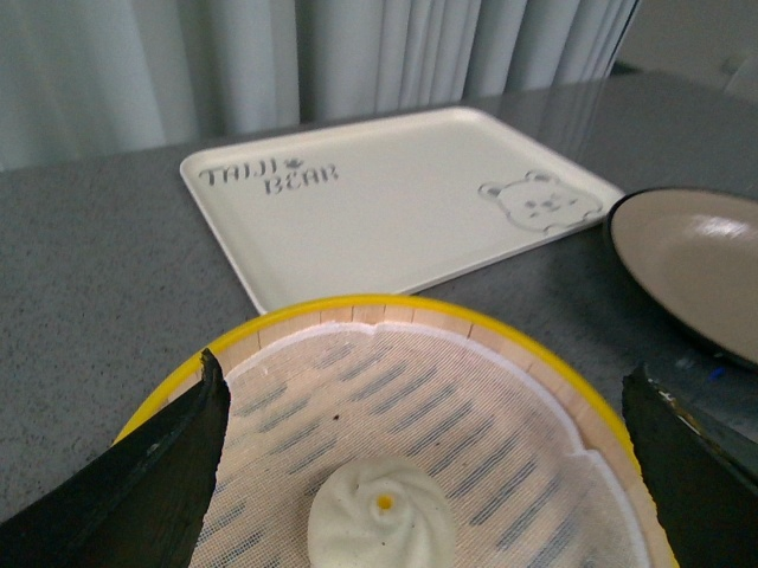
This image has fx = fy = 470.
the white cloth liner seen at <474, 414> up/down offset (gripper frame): 11.1 centimetres down
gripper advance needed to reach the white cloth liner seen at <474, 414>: 10.5 centimetres
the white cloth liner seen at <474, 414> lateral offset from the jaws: 4.1 centimetres to the right
